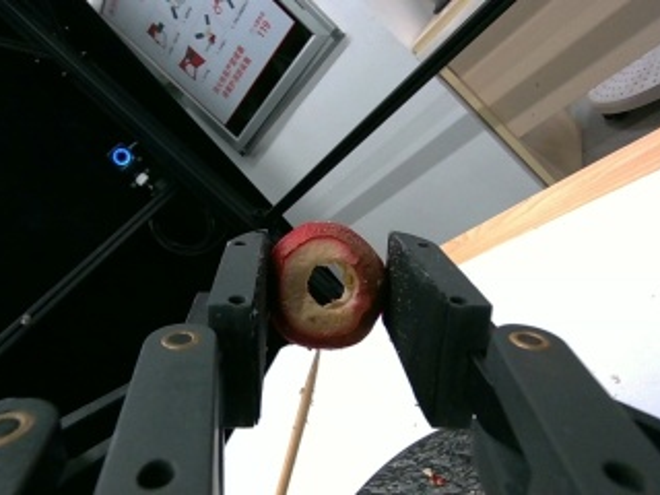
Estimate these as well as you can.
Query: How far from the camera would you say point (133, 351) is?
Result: 1.348 meters.
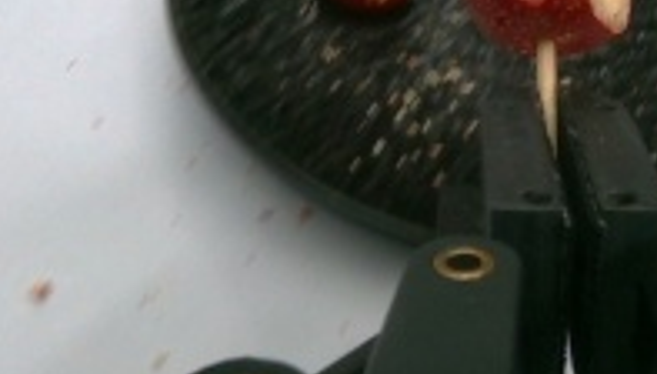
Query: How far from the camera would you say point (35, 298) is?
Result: 0.174 meters.
